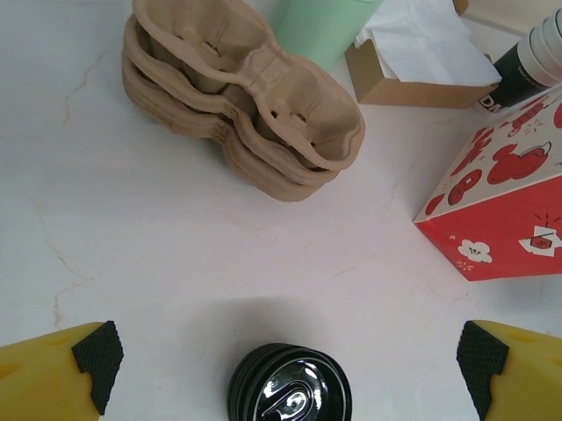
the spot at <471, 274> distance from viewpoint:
426 mm.
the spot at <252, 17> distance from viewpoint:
303 mm.
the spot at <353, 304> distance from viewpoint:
376 mm.
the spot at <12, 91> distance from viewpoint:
316 mm.
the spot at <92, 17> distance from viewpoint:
363 mm.
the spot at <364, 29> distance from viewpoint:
442 mm.
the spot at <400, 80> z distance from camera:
421 mm.
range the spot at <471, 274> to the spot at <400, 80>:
255 mm.
